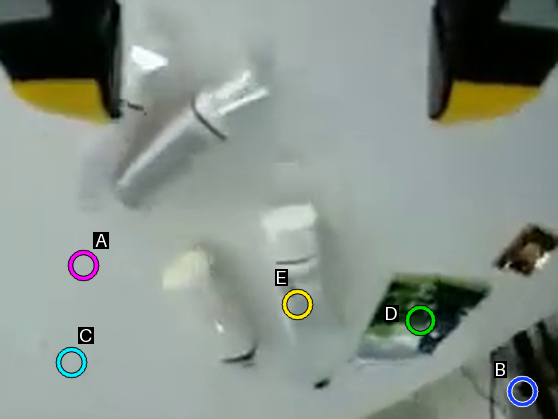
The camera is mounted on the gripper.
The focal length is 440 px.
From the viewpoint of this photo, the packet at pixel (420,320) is 44.0cm away.
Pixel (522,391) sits 179.3cm from the camera.
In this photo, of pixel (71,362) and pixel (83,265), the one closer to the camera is pixel (83,265).
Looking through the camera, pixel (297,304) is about 37.9cm away.
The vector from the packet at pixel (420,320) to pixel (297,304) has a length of 15.5cm.
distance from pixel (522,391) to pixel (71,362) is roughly 212.5cm
